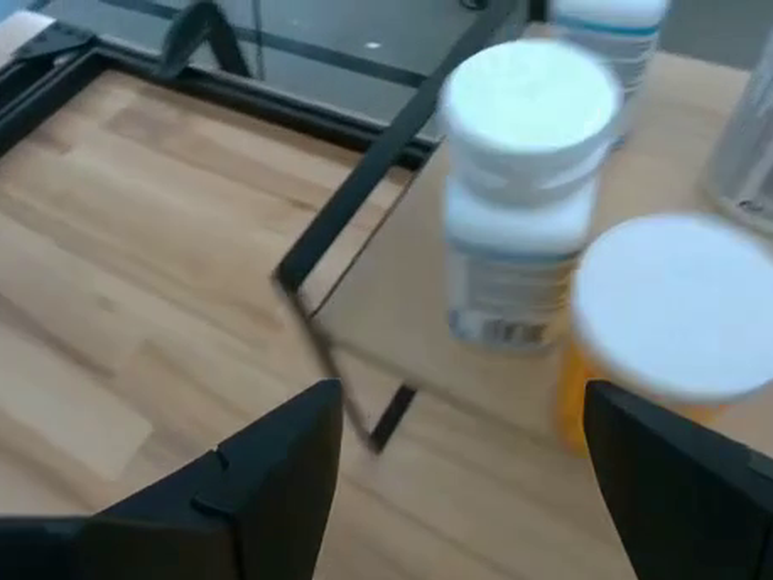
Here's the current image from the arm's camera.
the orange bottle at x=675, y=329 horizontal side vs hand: Right.
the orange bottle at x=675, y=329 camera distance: 4 inches.
